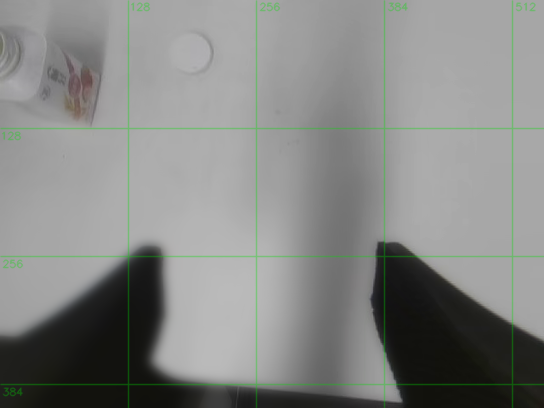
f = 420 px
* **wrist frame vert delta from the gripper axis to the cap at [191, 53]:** Up 2.6 cm
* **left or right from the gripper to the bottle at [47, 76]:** Left
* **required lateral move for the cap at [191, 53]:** Left
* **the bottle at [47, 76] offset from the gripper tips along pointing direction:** 22.7 cm
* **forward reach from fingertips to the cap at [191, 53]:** 32.0 cm
